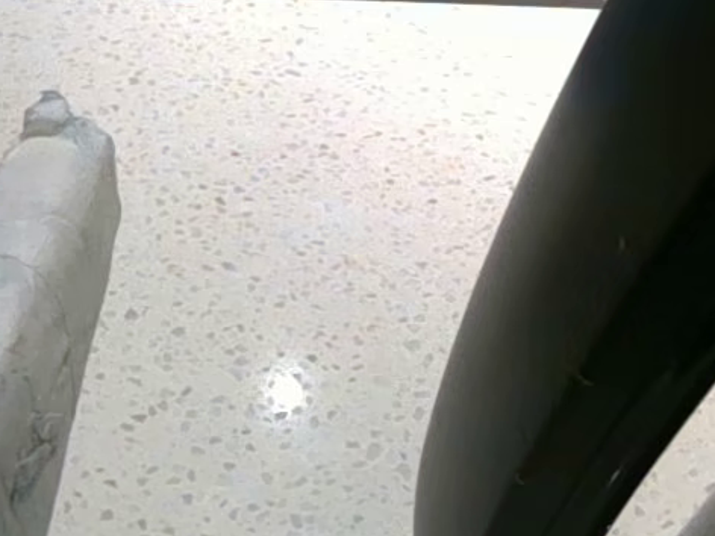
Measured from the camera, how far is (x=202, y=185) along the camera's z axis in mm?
327

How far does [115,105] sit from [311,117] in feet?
0.231

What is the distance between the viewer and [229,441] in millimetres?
259

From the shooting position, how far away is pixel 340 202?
1.082 feet

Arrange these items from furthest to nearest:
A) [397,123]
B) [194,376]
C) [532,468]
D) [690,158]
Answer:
[397,123] > [194,376] > [532,468] > [690,158]

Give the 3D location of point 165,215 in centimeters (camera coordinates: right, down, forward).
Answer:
(-6.1, -1.7, 31.5)

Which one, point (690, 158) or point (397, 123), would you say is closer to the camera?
point (690, 158)

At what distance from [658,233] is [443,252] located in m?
0.242

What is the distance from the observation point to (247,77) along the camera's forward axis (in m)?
0.373

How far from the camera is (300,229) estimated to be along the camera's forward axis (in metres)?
0.318

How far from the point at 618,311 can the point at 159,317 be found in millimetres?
219

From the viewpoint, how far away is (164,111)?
1.157 ft

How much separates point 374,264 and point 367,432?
64 millimetres

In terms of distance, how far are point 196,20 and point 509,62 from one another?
0.427 feet

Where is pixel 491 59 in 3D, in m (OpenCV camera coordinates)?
(0.056, -0.087, 0.403)

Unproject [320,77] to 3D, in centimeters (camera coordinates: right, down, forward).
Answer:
(-1.4, -7.4, 37.9)

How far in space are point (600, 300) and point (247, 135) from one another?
276 millimetres

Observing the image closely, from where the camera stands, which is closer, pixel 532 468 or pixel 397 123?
pixel 532 468

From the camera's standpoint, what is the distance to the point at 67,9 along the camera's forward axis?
39.0cm

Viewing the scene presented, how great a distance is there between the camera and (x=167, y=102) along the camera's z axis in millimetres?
356

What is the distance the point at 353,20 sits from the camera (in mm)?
411

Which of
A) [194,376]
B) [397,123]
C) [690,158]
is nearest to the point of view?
[690,158]

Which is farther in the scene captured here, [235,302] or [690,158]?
[235,302]
